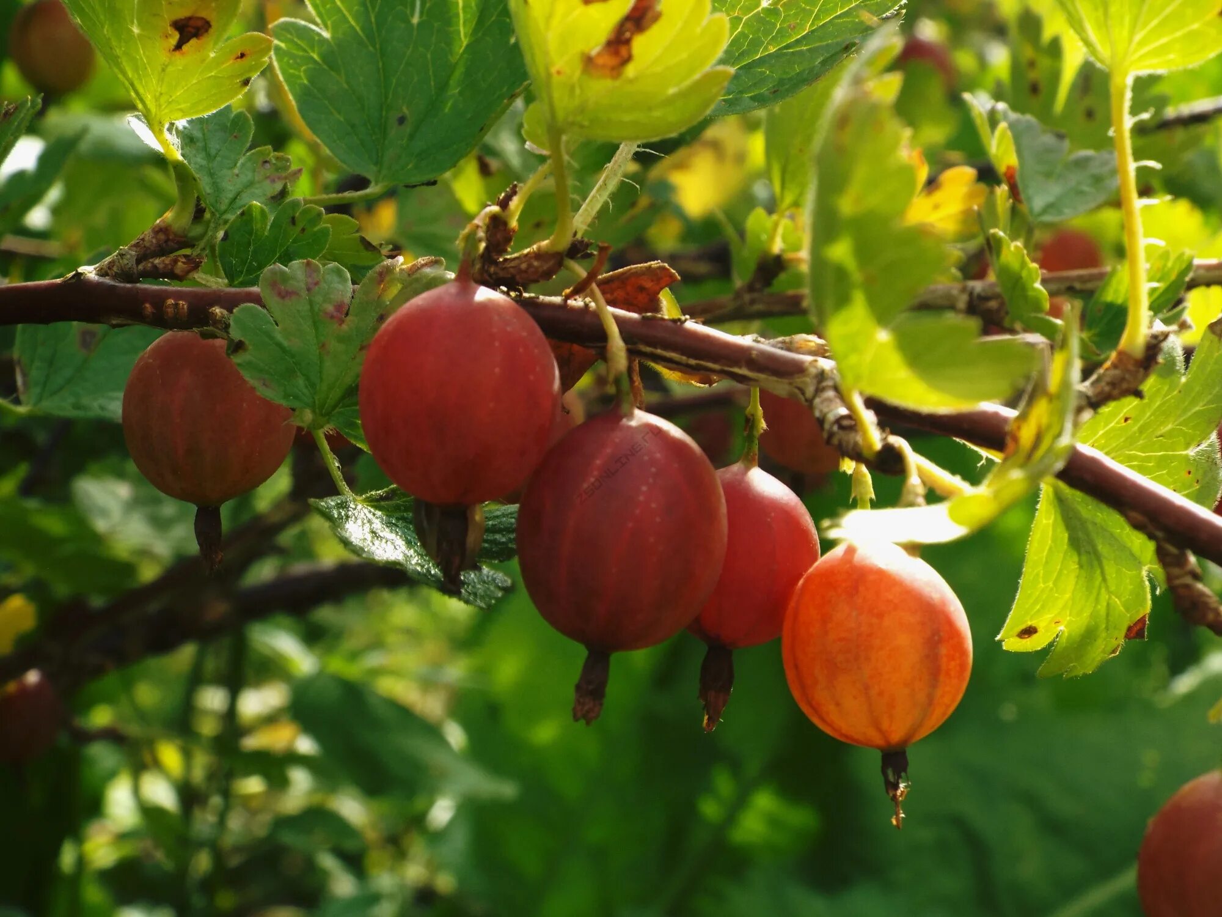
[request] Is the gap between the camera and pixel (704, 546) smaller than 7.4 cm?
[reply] No.
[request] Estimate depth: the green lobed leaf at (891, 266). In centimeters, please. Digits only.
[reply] 14.2
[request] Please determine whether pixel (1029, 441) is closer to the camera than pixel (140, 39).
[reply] Yes.
